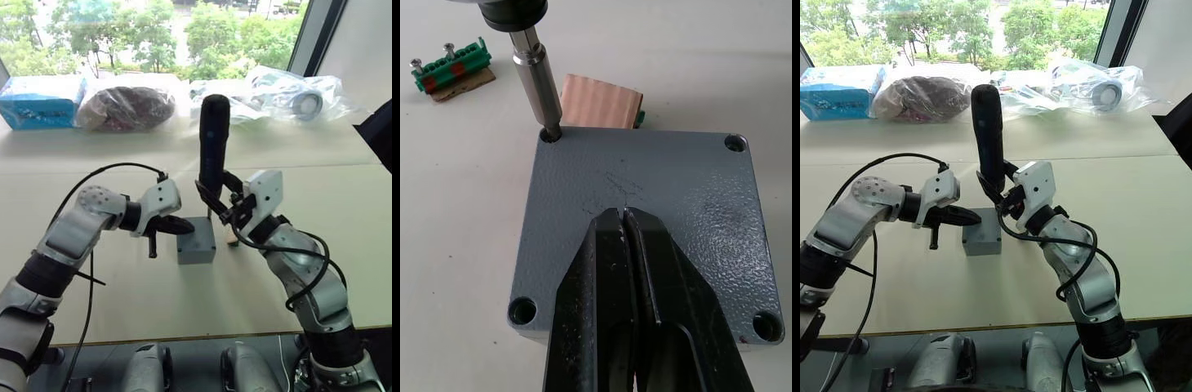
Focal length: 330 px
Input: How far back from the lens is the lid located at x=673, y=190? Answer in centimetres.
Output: 11.0
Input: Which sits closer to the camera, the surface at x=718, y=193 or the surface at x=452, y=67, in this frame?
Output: surface at x=718, y=193
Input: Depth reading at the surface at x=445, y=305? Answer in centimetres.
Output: 14.7
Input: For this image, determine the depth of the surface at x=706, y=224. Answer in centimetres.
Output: 10.4
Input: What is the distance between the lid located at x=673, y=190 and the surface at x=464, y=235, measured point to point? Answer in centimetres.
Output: 10.7
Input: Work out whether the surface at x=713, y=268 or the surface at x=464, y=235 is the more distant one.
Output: surface at x=464, y=235
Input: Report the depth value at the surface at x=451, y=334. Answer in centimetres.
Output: 14.1
